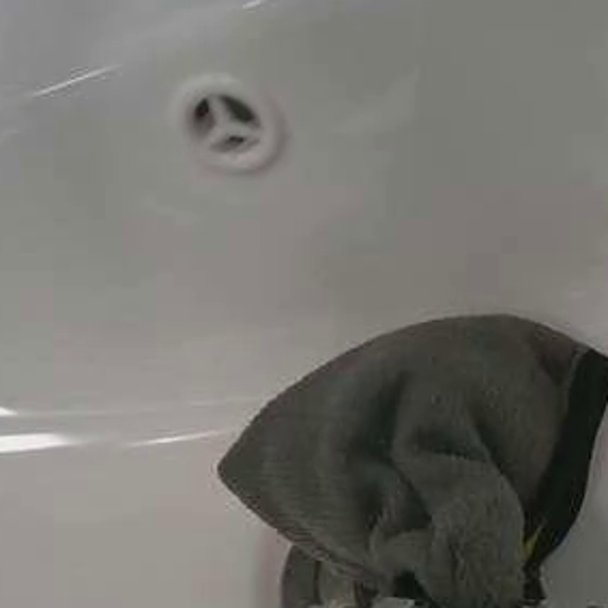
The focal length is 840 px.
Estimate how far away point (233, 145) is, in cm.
22.8
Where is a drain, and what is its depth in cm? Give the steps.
Position in the image: (233, 127)
Edge pixels: (207, 76), (254, 170)
Apparent size = sqrt((254 - 207)**2 + (170 - 76)**2) = 105 px
True size ~ 2.7 cm
Distance from the camera = focal length * true size / apparent size = 840 * 2.7 / 105 = 21.6 cm
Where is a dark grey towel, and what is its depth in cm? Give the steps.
Position in the image: (420, 465)
Edge pixels: (291, 389), (573, 521)
Apparent size = sqrt((573 - 291)**2 + (521 - 389)**2) = 311 px
True size ~ 8.3 cm
Distance from the camera = focal length * true size / apparent size = 840 * 8.3 / 311 = 22.4 cm
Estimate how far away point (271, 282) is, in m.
0.26
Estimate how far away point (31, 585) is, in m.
0.29
